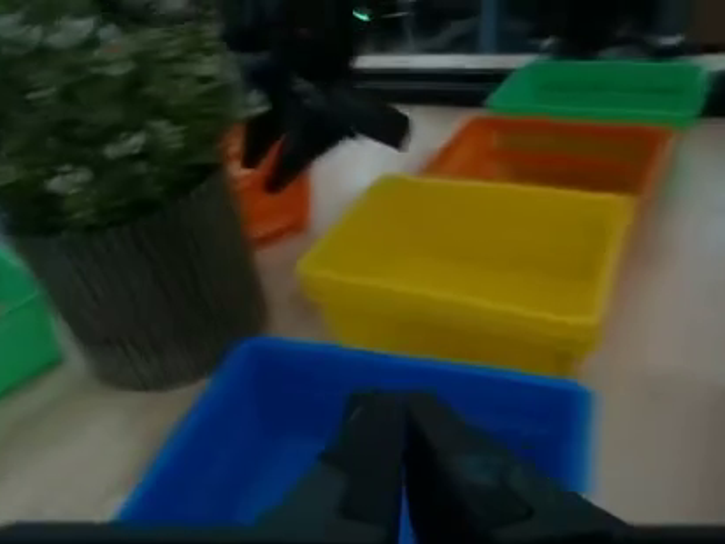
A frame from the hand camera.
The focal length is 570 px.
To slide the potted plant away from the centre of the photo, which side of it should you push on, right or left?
Right.
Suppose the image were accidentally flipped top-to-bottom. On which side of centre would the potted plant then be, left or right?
Left.
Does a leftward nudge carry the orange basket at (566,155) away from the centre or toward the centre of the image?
Toward the centre.
